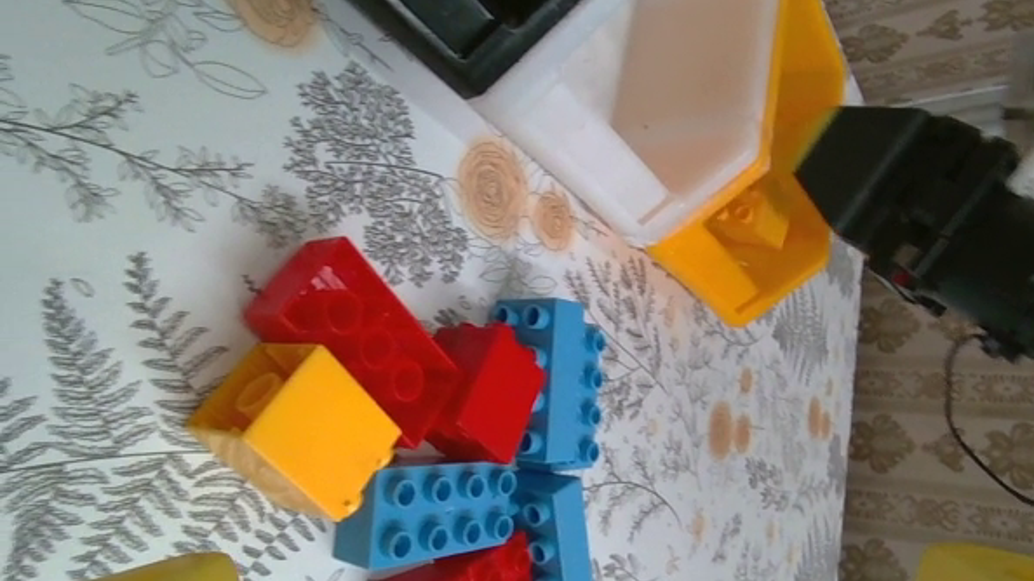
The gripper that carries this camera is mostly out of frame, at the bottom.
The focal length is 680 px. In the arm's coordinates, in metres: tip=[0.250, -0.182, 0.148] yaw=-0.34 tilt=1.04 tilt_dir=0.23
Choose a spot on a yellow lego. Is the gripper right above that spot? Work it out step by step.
Yellow lego: pixel (288, 418)
Where the gripper would land: (140, 481)
Offset right in the image ≈ 0.022 m
Offset up in the image ≈ 0.016 m
Image right, in the arm's axes = (cos(yaw), sin(yaw)) = (cos(-0.34), sin(-0.34)) = (0.943, -0.333)
Image up, in the arm's axes = (-sin(yaw), cos(yaw)) = (0.333, 0.943)
Move = offset right · image right + offset up · image up = 0.022 · (0.943, -0.333) + 0.016 · (0.333, 0.943) = (0.026, 0.008) m
Goal = tip + move = (0.250, -0.182) + (0.026, 0.008) = (0.276, -0.174) m
Distance to move = √(0.026² + 0.008²) = 0.027 m
Lined up (within 0.02 m)? 0.027 ≥ 0.02, so no
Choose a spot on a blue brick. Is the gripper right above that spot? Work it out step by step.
Blue brick: pixel (423, 512)
Where the gripper would land: (140, 481)
Offset right in the image ≈ 0.078 m
Offset up in the image ≈ -0.020 m
Image right, in the arm's axes = (cos(yaw), sin(yaw)) = (cos(-0.34), sin(-0.34)) = (0.943, -0.333)
Image up, in the arm's axes = (-sin(yaw), cos(yaw)) = (0.333, 0.943)
Move = offset right · image right + offset up · image up = 0.078 · (0.943, -0.333) + (-0.020) · (0.333, 0.943) = (0.067, -0.045) m
Goal = tip + move = (0.250, -0.182) + (0.067, -0.045) = (0.317, -0.227) m
Distance to move = √(0.067² + (-0.045)²) = 0.081 m
Lined up (within 0.02 m)? 0.081 ≥ 0.02, so no
